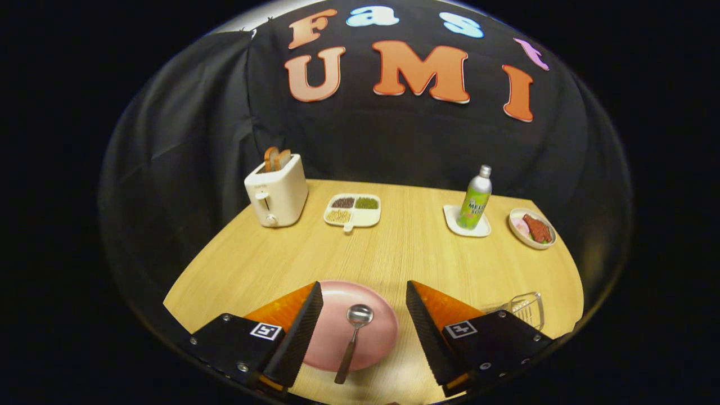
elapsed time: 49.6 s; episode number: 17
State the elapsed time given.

The elapsed time is 49.6 s.

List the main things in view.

There is a toaster with bread, a divided dish of food, a bottle, a plate with a spoon, a small dish of food, letters on a dark curtain, and two gripper fingers.

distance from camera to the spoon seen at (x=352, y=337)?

22.2 centimeters

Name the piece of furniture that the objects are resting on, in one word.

Table

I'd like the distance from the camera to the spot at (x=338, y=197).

61.3 centimeters

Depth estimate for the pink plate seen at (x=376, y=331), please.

23.2 centimeters

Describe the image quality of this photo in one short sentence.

The scene is evenly lit and fairly clear, with strong fisheye distortion and dark edges.

